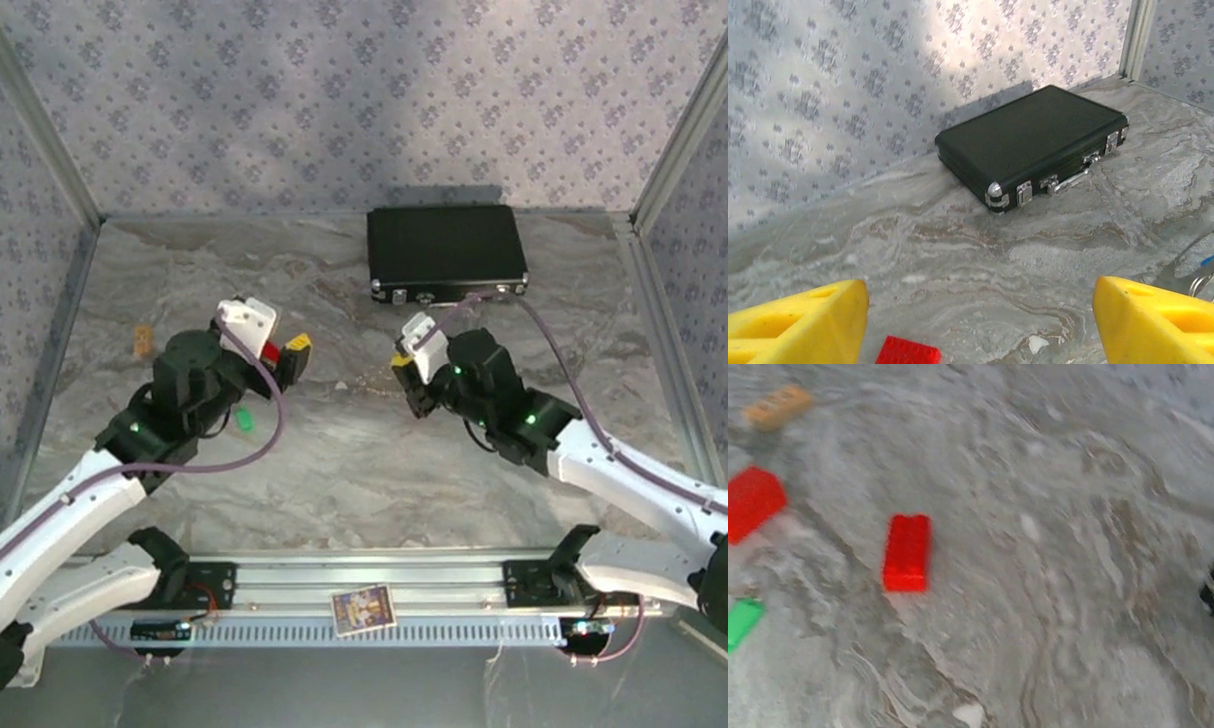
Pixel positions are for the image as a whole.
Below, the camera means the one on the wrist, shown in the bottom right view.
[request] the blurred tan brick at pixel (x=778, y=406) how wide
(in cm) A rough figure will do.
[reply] 4 centimetres
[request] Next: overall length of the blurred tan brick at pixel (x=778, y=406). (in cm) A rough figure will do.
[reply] 7 centimetres
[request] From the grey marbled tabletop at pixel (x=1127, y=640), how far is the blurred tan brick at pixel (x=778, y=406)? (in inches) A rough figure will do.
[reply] 16 inches
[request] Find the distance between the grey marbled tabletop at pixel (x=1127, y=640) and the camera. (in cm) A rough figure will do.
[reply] 36 centimetres
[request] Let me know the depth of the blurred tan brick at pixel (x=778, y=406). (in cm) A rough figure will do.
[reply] 49 centimetres
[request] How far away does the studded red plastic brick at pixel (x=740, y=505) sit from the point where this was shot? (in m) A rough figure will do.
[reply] 0.38 metres
